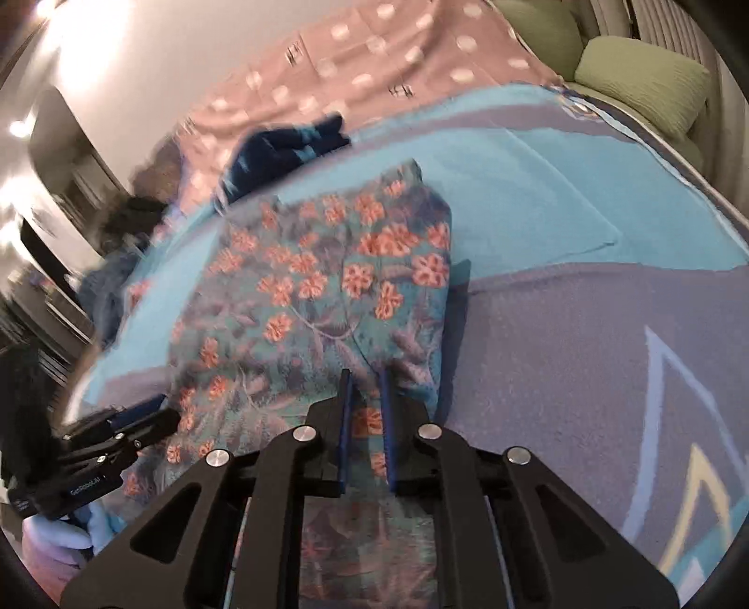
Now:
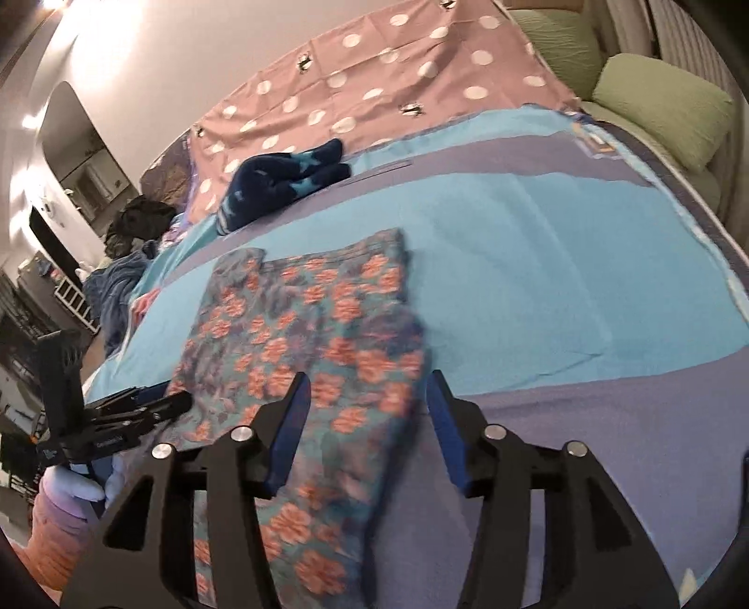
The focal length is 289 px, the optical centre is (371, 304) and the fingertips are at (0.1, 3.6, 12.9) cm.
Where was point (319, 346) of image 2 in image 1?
[350, 247]
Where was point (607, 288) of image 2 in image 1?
[607, 203]
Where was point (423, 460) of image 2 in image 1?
[474, 331]
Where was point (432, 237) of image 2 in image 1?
[443, 171]
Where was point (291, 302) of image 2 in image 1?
[312, 226]
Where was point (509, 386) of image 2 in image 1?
[540, 264]
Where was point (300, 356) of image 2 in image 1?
[332, 260]
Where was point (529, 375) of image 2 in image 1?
[556, 256]
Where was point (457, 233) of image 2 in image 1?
[465, 168]
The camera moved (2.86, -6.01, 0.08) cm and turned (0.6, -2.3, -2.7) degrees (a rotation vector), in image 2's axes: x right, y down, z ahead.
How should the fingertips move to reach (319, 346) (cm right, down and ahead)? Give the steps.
Match in image 1: (350, 247)
Lens distortion: small
Corrected for the turn = (350, 247) rotated by (-0.6, 2.3, 2.7) degrees = (364, 250)
Shift in y = 250 - 346 = -96 px
Pixels from centre = 250 - 304 = -54 px
Depth = (focal length × move down - pixels from centre × move ahead) / shift = (289 × (-6.01) - (-54) × 0.08) / (-96) = (-1736.89 - (-4.32)) / (-96) = -1732.57 / (-96) = 18.0 cm
Right of the camera = (x - centre x) × depth / focal length = (319 - 371) × 18.0 / 289 = -3.2 cm
Down from the camera = (y - centre y) × depth / focal length = (346 - 304) × 18.0 / 289 = 2.6 cm
Offset = (right, down, depth) - fingertips = (-3.2, 2.6, 18.0) - (0.1, 3.6, 12.9) = (-3.3, -1.0, 5.1) cm
Between the fingers? no
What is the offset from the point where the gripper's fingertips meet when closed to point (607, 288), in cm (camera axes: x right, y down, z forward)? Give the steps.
Match in image 1: (607, 203)
Lens distortion: too large to triangulate
Depth ≈ 15.9 cm
Right of the camera ≈ 17.3 cm
Down from the camera ≈ -1.2 cm
Offset = (right, down, depth) - fingertips = (17.3, -1.2, 15.9) - (0.1, 3.6, 12.9) = (17.2, -4.8, 3.0) cm
Between the fingers? no
